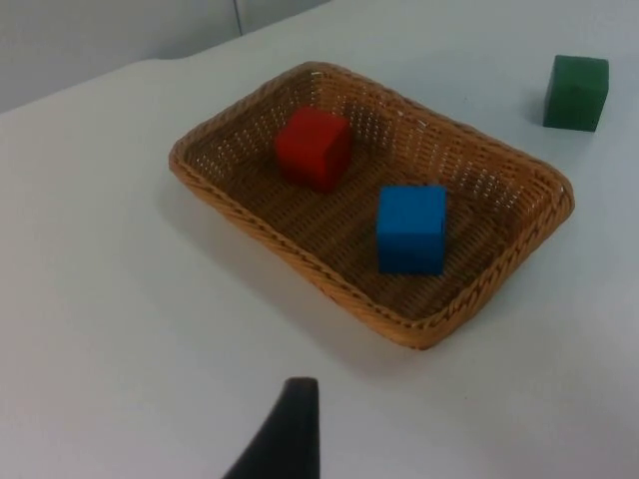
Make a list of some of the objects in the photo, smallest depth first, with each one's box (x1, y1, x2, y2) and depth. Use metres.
- blue cube: [376, 186, 446, 274]; 0.452 m
- brown wicker basket: [170, 63, 574, 349]; 0.509 m
- red cube: [275, 107, 352, 193]; 0.520 m
- green cube: [543, 55, 609, 132]; 0.563 m

